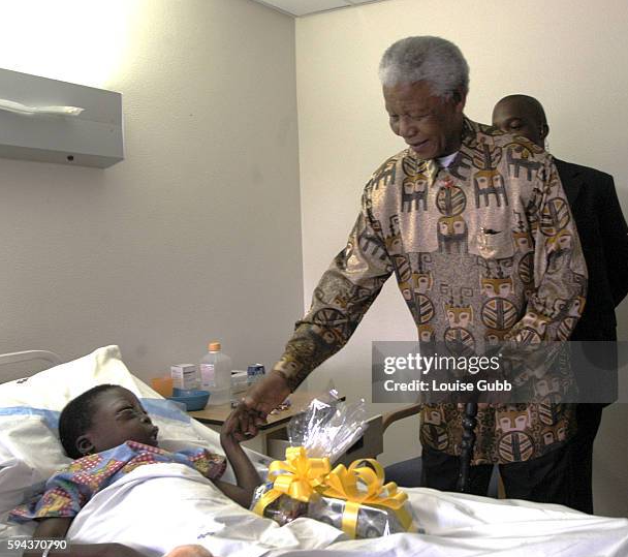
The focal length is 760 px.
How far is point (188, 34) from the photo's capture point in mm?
3456

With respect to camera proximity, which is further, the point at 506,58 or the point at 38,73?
the point at 506,58

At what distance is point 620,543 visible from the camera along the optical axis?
1.30 meters

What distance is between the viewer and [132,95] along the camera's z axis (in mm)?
3165

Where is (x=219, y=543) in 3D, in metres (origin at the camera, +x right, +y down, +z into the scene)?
(-0.17, 0.47, 1.35)

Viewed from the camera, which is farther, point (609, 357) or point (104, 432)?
point (609, 357)

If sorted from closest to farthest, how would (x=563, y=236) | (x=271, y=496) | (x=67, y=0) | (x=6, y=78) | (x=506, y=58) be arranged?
(x=271, y=496)
(x=563, y=236)
(x=6, y=78)
(x=67, y=0)
(x=506, y=58)

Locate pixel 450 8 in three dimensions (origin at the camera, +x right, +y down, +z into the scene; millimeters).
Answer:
(671, -1321, 3706)

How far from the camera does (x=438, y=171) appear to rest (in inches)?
79.7

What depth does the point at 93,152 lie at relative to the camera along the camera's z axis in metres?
2.76

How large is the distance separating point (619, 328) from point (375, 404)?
1.25 meters

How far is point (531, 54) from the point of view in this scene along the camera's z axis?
3.52 metres

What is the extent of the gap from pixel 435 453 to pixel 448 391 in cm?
19

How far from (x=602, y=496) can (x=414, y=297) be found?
6.63 feet

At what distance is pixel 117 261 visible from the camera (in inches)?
122

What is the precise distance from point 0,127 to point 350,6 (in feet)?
7.12

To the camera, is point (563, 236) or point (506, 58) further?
point (506, 58)

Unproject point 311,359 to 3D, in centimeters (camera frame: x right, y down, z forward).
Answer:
(-1, 22, 205)

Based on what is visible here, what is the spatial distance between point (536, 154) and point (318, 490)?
3.41ft

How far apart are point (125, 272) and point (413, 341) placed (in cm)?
156

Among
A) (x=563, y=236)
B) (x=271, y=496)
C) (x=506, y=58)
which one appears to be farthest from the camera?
(x=506, y=58)

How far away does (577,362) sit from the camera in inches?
116

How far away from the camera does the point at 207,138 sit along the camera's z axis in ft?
11.7
